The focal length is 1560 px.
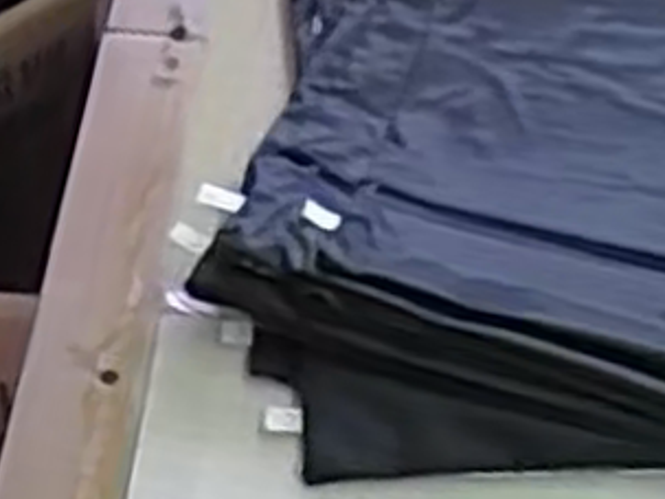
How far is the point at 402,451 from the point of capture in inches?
22.97

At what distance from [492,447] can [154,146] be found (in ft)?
0.73

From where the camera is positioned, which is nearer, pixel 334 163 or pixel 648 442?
pixel 648 442

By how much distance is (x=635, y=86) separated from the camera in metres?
0.73

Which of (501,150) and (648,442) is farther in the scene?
(501,150)

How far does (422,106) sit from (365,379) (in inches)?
6.35

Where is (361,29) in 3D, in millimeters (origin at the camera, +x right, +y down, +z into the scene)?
(13, -103, 736)

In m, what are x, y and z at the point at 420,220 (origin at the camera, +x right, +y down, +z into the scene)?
(0.037, -0.012, 0.653)

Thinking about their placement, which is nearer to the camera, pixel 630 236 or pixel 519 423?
pixel 519 423

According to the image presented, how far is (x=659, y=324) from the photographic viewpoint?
2.029 feet

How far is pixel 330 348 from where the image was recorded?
0.61 meters

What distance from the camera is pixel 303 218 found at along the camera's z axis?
628 mm

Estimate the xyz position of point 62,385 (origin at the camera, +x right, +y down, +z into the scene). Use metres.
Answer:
(-0.106, 0.053, 0.610)

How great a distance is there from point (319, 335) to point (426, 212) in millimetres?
85

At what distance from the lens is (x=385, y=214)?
64.9 centimetres

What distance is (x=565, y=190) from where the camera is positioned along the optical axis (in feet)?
2.23

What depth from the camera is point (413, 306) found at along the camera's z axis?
1.987 feet

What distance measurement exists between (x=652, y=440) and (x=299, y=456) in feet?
0.44

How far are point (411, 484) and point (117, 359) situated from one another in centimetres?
12.7

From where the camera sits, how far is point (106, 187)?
0.68 meters

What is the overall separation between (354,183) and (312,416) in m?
0.12
